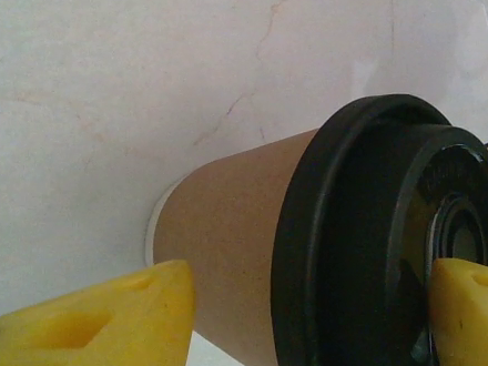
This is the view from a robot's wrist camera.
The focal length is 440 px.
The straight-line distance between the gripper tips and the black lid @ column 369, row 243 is 0.8 in.
